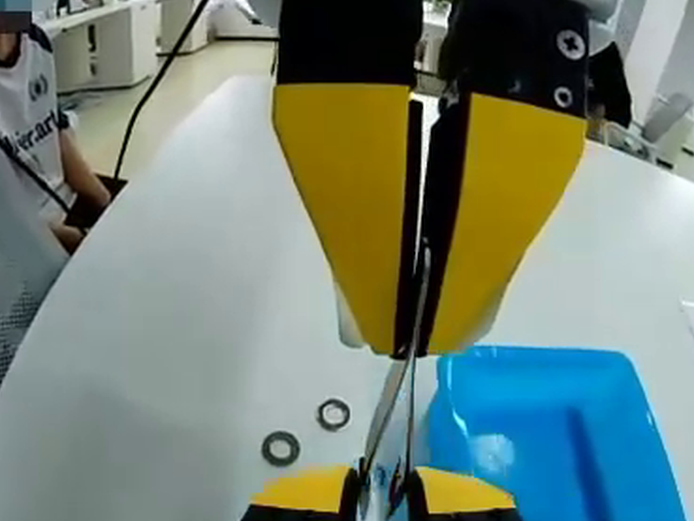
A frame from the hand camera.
Please compare the blue container at x=593, y=471 and point x=96, y=168 and say which is nearer to the camera.
Pretty sure it's the blue container at x=593, y=471.
Does point x=544, y=362 lie beyond 140 mm of the camera? Answer yes or no.
yes
How long would a straight line from the blue container at x=593, y=471 to point x=266, y=516 be?
Close to 204 mm.
What's nearer the camera in this picture, point x=266, y=516 or point x=691, y=414?
Point x=266, y=516, I think.
